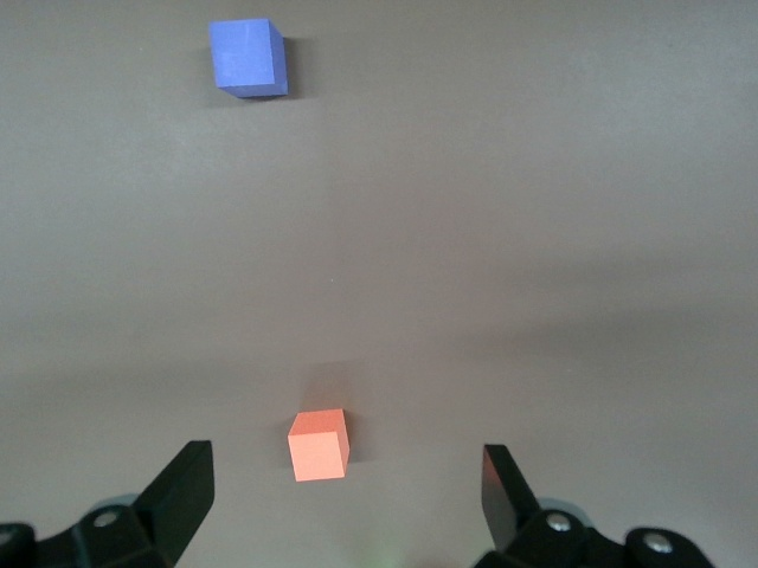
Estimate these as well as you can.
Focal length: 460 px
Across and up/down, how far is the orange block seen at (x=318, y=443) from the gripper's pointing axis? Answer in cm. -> left by 6.3cm, down by 17.5cm
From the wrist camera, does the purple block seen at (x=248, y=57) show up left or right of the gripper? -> left
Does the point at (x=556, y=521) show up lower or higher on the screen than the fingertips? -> lower
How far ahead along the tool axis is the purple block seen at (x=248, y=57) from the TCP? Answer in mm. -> 320mm
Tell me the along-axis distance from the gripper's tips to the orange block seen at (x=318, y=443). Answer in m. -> 0.372m
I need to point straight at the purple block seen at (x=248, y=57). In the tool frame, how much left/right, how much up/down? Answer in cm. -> left by 11.9cm, up by 25.2cm
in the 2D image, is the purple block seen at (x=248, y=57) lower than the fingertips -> no
